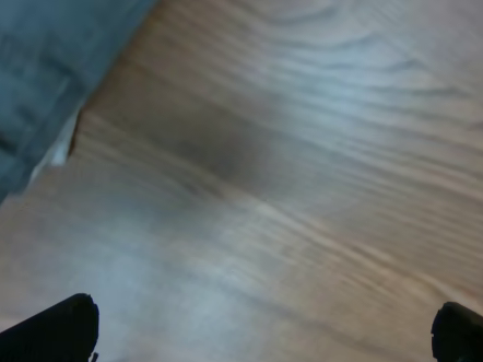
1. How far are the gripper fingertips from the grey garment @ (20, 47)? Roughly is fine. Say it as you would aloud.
one hundred thirty-two millimetres
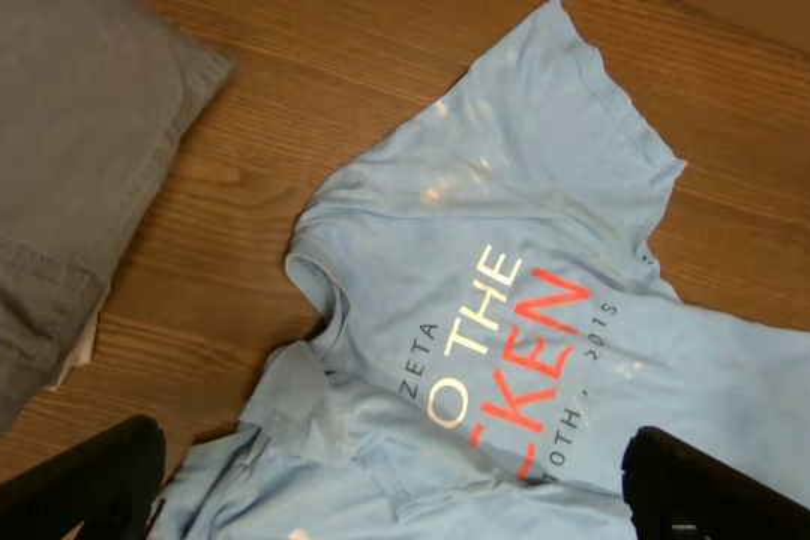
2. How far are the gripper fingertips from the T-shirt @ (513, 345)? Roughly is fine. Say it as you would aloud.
three hundred eight millimetres
